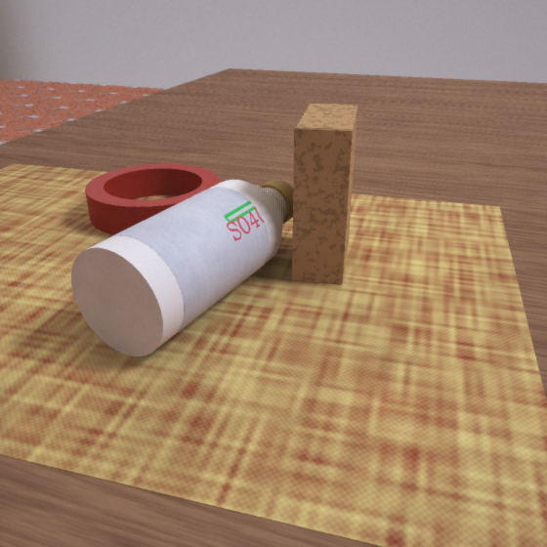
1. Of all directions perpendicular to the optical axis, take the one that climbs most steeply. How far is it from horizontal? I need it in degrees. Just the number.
62
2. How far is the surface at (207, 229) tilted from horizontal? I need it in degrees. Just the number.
38
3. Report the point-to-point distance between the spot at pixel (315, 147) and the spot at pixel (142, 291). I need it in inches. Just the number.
4.8
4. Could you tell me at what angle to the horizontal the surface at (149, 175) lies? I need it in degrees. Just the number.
90
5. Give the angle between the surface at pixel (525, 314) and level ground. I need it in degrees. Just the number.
5
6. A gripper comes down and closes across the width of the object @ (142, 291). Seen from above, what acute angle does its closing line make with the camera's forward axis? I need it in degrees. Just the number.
60
